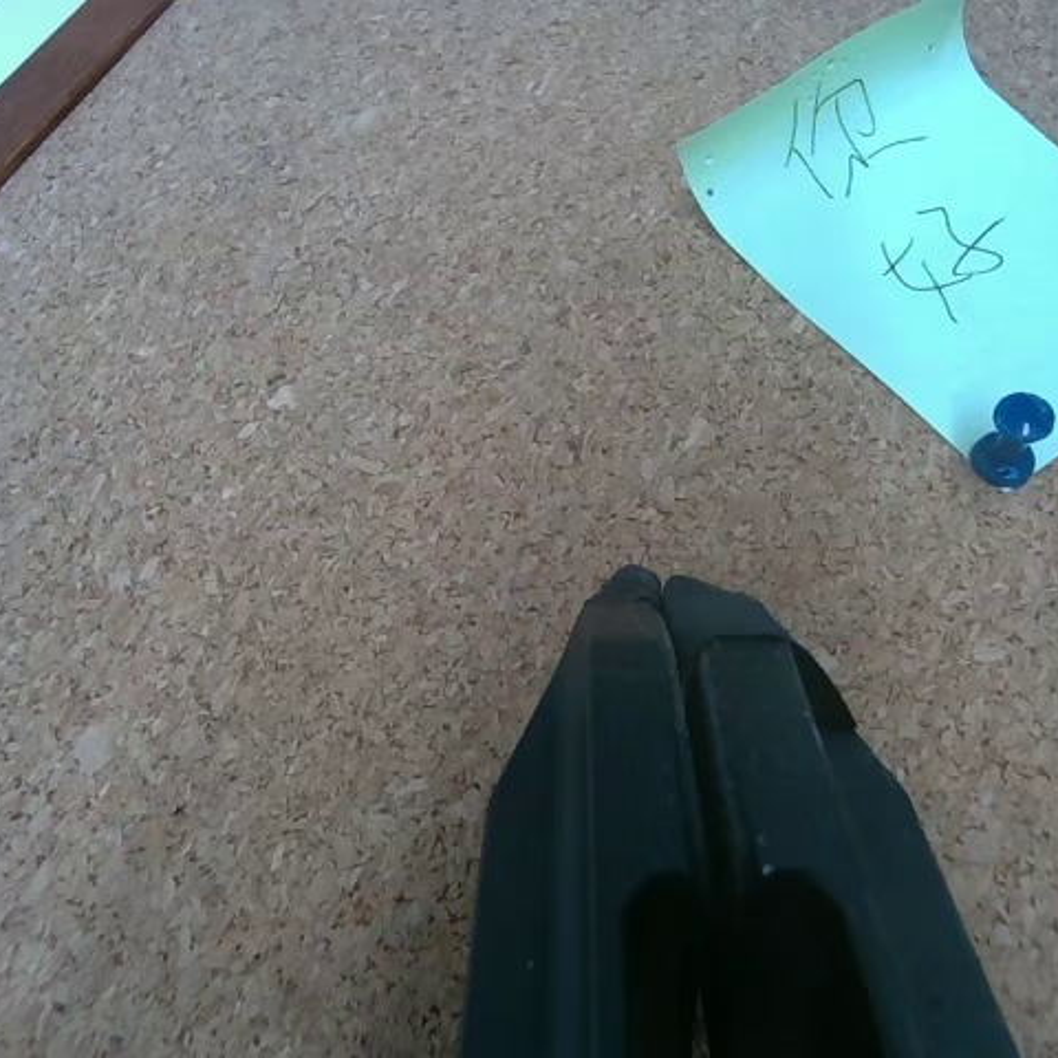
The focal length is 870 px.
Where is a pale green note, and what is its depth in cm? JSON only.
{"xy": [887, 192], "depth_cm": 14.0}
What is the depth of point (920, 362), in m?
0.124
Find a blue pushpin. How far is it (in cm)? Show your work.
Position in the image: (1006, 461)
Endpoints: (990, 483), (1035, 395)
Size in pixels = sqrt((1035 - 990)^2 + (483 - 395)^2) = 99 px
Real size: about 1.3 cm
Distance from the camera = focal length * real size / size in pixels = 870 * 1.3 / 99 = 11.4 cm
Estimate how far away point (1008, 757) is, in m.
0.096
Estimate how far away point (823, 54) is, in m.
0.161
